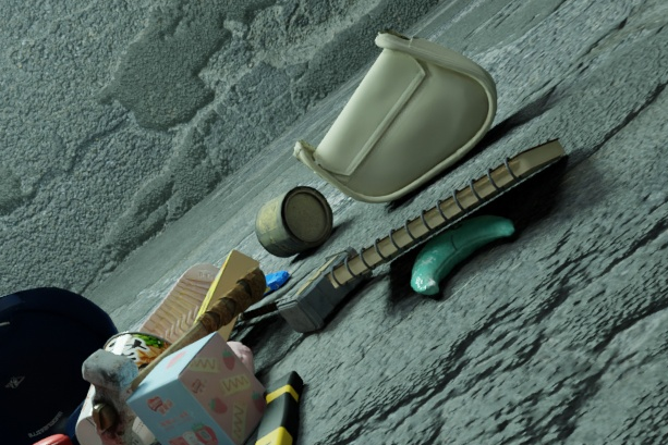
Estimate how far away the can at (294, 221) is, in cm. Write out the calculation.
Opposite edges: (255, 223), (333, 223)
Real span ≈ 11.2 cm
Span in pixels = 333 − 255 = 78 px
Focal length ≈ 1000 px
Distance = focal length × real span ÷ span in pixels = 1000 × 11.2 ÷ 78 = 143.6 cm
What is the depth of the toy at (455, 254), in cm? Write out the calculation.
Opposite edges: (412, 289), (504, 217)
Real span ≈ 10.8 cm
Span in pixels = √((504 − 412)² + (289 − 217)²) = 117 px
Distance = focal length × real span ÷ span in pixels = 1000 × 10.8 ÷ 117 = 92.3 cm
